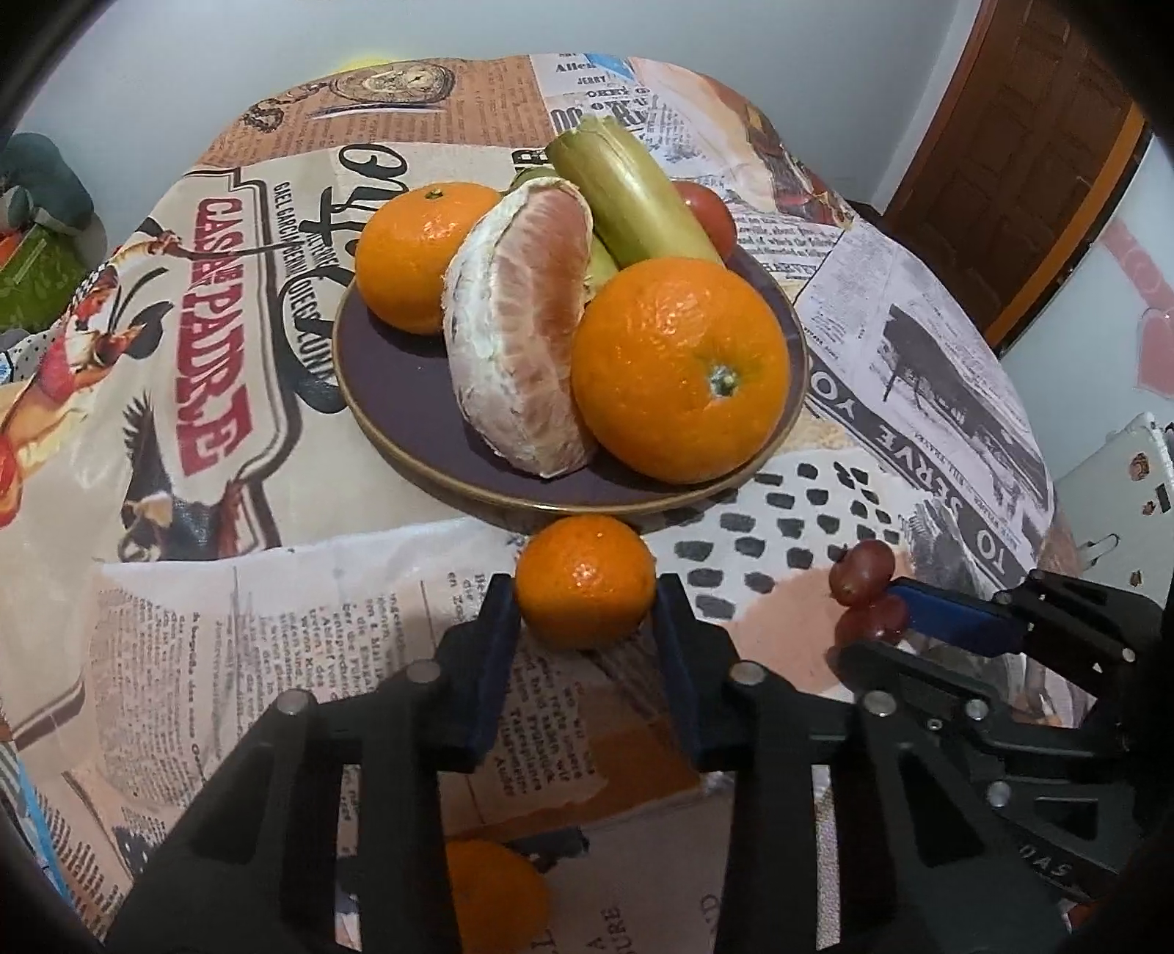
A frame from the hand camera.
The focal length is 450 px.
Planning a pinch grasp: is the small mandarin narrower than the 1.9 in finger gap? yes
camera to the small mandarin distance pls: 4.1 in
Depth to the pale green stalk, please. 5.5 in
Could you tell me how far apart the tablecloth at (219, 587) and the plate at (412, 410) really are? 3.7 in
